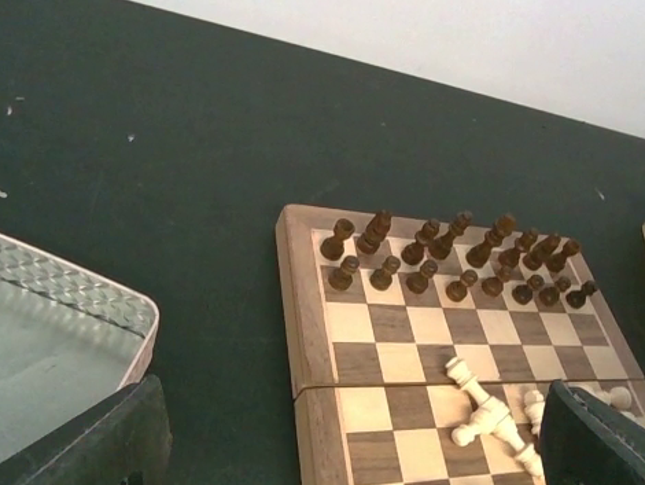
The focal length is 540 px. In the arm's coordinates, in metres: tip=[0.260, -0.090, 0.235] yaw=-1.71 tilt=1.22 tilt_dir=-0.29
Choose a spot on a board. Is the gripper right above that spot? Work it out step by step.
Board: at (376, 444)
Where the gripper would land: below the image
Offset right in the image ≈ 0.093 m
Offset up in the image ≈ 0.079 m
Image right, in the arm's axes = (cos(yaw), sin(yaw)) = (cos(-1.71), sin(-1.71)) = (-0.139, -0.990)
Image up, in the arm's axes = (-sin(yaw), cos(yaw)) = (0.990, -0.139)
Move = offset right * image right + offset up * image up = 0.093 * (-0.139, -0.990) + 0.079 * (0.990, -0.139) = (0.065, -0.103) m
Goal = tip + move = (0.260, -0.090) + (0.065, -0.103) = (0.325, -0.193) m
Distance to move = sqrt(0.065^2 + (-0.103)^2) = 0.122 m
Lined up (within 0.02 m)? 0.122 >= 0.02, so no
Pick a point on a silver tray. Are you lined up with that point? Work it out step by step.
Silver tray: at (26, 338)
Where the gripper would land: below the image
Offset right in the image ≈ -0.110 m
Offset up in the image ≈ 0.115 m
Image right, in the arm's axes = (cos(yaw), sin(yaw)) = (cos(-1.71), sin(-1.71)) = (-0.139, -0.990)
Image up, in the arm's axes = (-sin(yaw), cos(yaw)) = (0.990, -0.139)
Move = offset right * image right + offset up * image up = -0.110 * (-0.139, -0.990) + 0.115 * (0.990, -0.139) = (0.129, 0.093) m
Goal = tip + move = (0.260, -0.090) + (0.129, 0.093) = (0.389, 0.003) m
Distance to move = sqrt(0.129^2 + 0.093^2) = 0.159 m
Lined up (within 0.02 m)? 0.159 >= 0.02, so no
